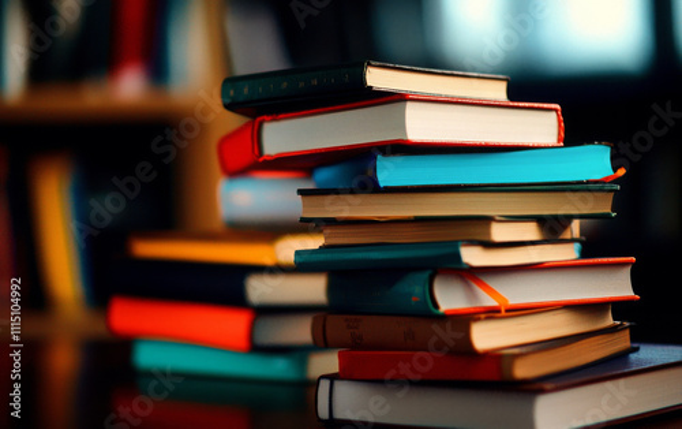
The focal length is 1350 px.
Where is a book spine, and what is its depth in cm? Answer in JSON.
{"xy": [220, 361], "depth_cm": 109.2}
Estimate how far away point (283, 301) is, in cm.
105.7
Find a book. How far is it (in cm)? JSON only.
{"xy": [385, 130], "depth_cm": 87.6}
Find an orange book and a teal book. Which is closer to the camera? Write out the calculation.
Orange book: pixel (208, 323), depth: about 108.1 cm
Teal book: pixel (472, 168), depth: about 88.9 cm
Depths: 88.9 < 108.1
Closer: teal book
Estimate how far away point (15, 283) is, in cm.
156.2
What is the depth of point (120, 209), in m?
1.629
